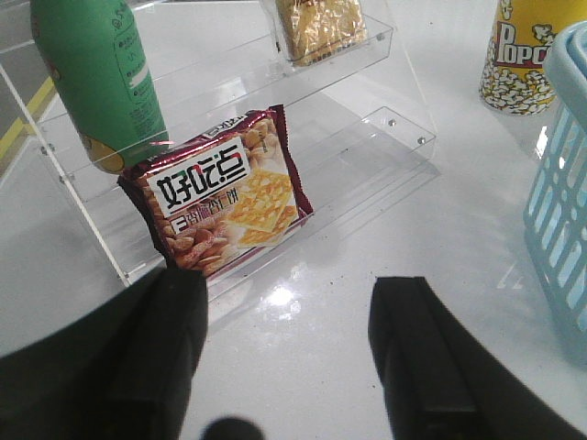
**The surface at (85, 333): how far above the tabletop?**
About 27.0 centimetres

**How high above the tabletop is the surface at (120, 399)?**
About 27.0 centimetres

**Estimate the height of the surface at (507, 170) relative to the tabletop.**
About 0.0 centimetres

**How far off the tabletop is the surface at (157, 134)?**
About 13.1 centimetres

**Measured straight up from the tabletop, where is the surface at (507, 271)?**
About 0.0 centimetres

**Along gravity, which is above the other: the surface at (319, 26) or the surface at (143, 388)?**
The surface at (143, 388)

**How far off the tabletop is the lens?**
About 34.5 centimetres

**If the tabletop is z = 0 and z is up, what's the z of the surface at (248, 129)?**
About 12.7 centimetres

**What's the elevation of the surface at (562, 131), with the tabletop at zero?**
About 12.7 centimetres

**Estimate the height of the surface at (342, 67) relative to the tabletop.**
About 10.7 centimetres

